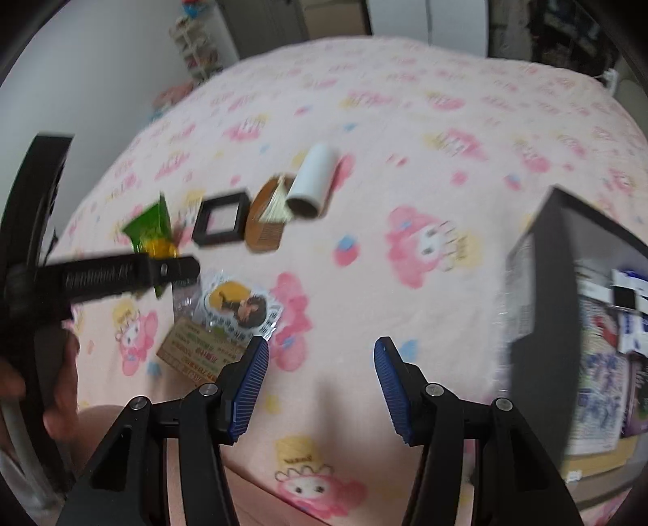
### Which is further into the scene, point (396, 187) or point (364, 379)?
point (396, 187)

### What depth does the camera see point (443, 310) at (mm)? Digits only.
188

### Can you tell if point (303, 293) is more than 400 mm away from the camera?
no

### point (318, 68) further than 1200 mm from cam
no

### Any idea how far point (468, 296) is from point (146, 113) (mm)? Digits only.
2344

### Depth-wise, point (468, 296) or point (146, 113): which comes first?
point (468, 296)

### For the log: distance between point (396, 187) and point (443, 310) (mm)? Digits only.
146

